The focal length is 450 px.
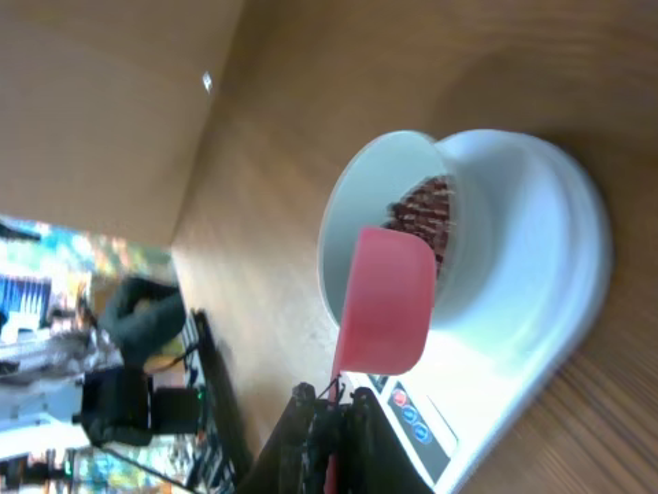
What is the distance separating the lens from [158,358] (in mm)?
1833

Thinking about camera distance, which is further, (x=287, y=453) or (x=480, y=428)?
(x=480, y=428)

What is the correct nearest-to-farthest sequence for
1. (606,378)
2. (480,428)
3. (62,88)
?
(606,378), (480,428), (62,88)

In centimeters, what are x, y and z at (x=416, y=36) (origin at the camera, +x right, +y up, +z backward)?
(7.8, 18.8, -39.4)

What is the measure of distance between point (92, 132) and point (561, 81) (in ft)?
2.936

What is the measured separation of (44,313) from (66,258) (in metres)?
0.374

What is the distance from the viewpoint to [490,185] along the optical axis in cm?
24.2

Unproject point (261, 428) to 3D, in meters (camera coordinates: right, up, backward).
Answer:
(-0.078, -0.210, -0.515)

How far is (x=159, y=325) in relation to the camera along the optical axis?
6.012ft

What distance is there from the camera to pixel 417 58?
0.389 metres

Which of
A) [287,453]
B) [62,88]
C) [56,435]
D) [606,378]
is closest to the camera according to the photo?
[287,453]

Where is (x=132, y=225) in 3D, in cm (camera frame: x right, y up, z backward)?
(-44.6, 4.8, -102.4)

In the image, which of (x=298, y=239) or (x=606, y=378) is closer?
(x=606, y=378)

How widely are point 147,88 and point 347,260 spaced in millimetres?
779

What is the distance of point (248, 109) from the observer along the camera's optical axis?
75.6 centimetres

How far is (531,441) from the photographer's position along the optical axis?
0.240 metres

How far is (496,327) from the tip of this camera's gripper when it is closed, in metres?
0.158

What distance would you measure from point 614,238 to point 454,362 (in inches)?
4.34

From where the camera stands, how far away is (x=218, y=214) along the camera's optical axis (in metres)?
0.796

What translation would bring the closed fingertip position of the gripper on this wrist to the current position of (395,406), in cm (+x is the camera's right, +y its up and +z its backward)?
(4.4, -7.7, -21.6)

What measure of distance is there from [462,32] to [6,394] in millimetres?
607

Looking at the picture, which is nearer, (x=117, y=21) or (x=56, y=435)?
(x=56, y=435)

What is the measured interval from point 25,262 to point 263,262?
2532 mm

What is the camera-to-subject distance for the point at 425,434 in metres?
0.280

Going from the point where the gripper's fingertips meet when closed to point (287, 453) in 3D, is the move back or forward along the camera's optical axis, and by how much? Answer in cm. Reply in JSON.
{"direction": "back", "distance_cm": 2.9}

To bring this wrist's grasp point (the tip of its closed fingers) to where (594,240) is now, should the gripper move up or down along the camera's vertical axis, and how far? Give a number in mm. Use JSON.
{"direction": "up", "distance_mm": 38}

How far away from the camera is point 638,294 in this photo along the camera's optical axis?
0.682ft
